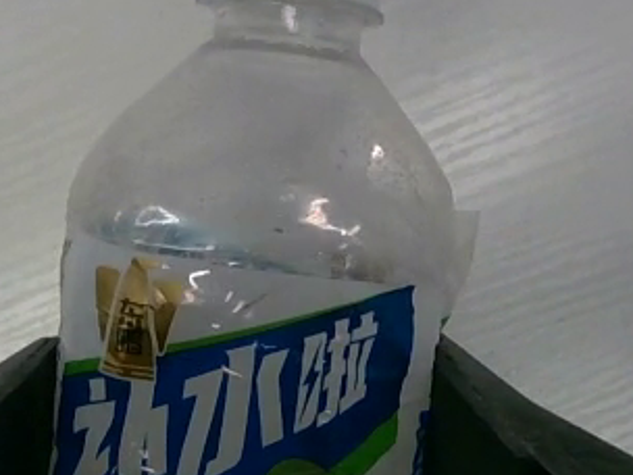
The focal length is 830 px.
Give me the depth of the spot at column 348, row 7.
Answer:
0.133 meters
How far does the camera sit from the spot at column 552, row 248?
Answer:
0.204 meters
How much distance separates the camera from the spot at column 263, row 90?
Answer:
0.128 meters
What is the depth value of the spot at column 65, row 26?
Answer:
0.210 meters
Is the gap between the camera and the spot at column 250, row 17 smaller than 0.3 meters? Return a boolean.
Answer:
True
